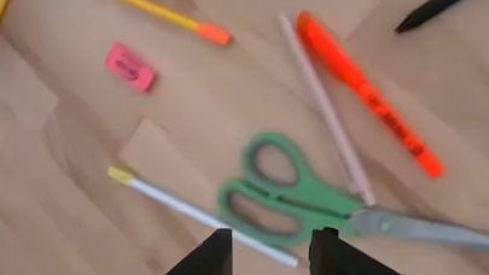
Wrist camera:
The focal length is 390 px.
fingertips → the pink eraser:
0.249 m
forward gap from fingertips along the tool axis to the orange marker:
0.158 m
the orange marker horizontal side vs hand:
right
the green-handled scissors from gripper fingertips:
0.164 m
